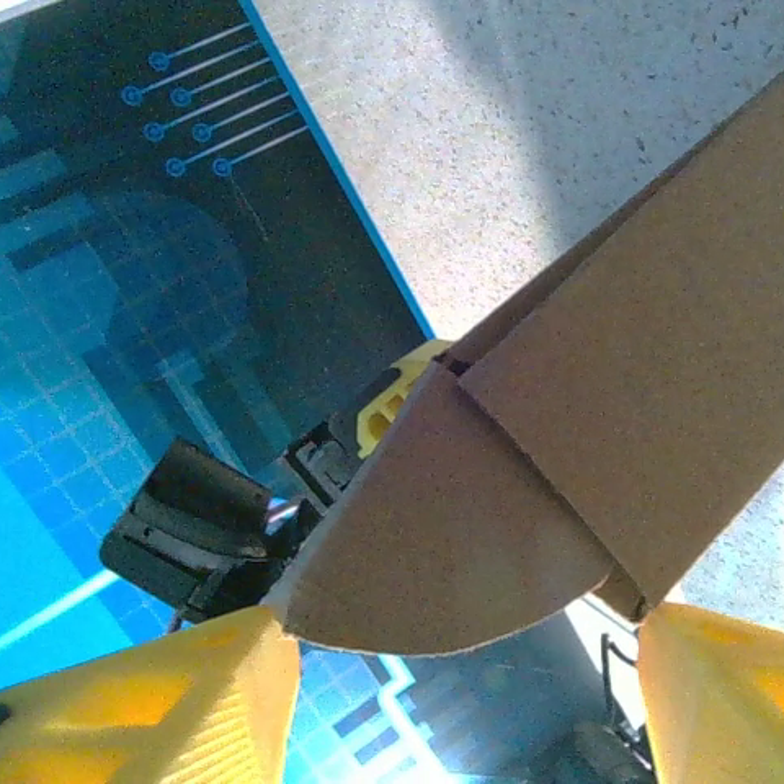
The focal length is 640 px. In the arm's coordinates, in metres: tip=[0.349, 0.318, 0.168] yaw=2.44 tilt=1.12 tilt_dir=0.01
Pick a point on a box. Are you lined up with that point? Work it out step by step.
Box: pixel (580, 445)
Going straight down, the gripper lands: right of the image
Offset right in the image ≈ -0.009 m
Offset up in the image ≈ 0.023 m
Image right, in the arm's axes = (cos(yaw), sin(yaw)) = (cos(2.44), sin(2.44)) = (-0.764, 0.645)
Image up, in the arm's axes = (-sin(yaw), cos(yaw)) = (-0.645, -0.764)
Move = offset right * image right + offset up * image up = -0.009 * (-0.764, 0.645) + 0.023 * (-0.645, -0.764) = (-0.008, -0.023) m
Goal = tip + move = (0.349, 0.318) + (-0.008, -0.023) = (0.341, 0.295) m
Distance to move = sqrt((-0.008)^2 + (-0.023)^2) = 0.024 m
Lined up (within 0.02 m)? 0.024 >= 0.02, so no
